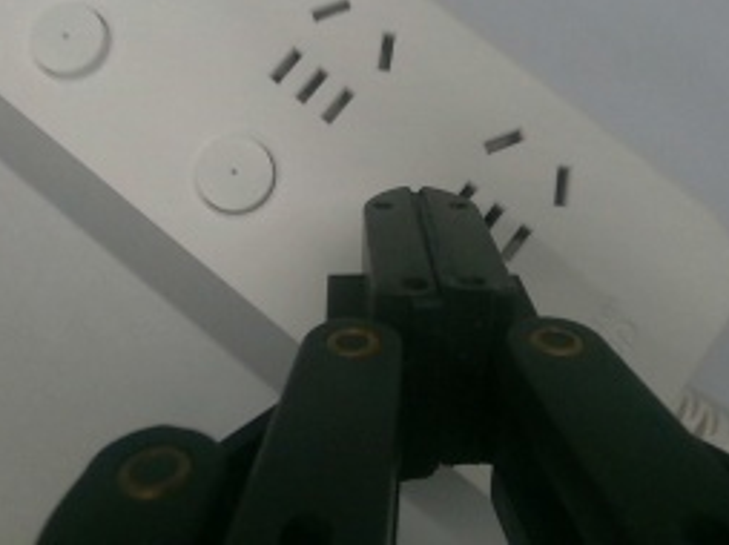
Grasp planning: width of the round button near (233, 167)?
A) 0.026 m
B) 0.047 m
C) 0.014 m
C) 0.014 m
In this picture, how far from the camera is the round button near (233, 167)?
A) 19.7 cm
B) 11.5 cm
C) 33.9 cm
B) 11.5 cm
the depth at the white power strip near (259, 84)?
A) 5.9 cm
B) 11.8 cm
B) 11.8 cm
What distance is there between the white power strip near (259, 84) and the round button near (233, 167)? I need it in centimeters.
1.7 cm.
